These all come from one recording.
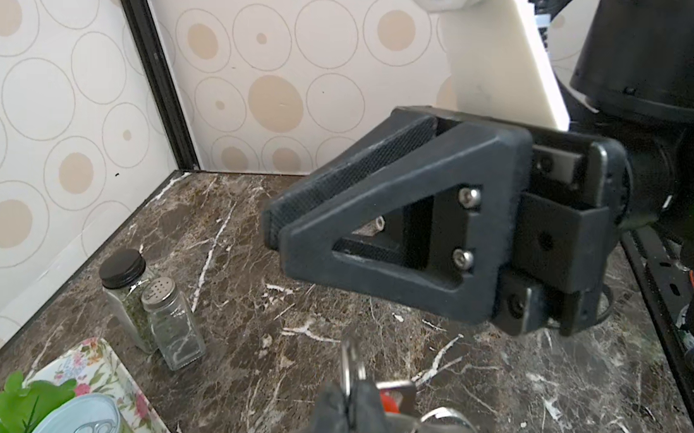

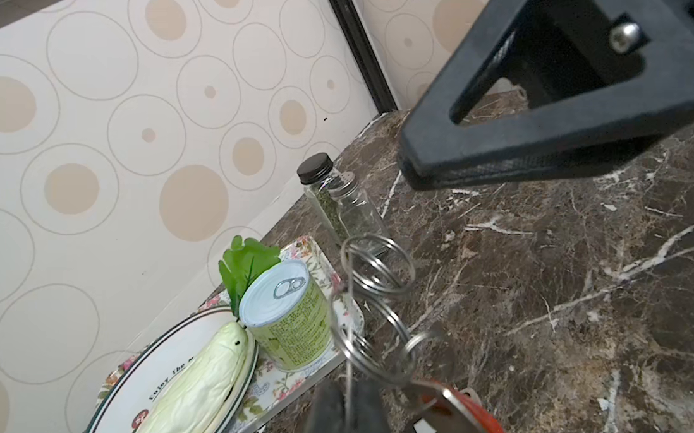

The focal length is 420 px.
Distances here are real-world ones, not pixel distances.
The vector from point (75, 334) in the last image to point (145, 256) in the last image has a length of 11 cm.
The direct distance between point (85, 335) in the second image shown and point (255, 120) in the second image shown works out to 36 cm.
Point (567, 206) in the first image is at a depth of 14 cm.
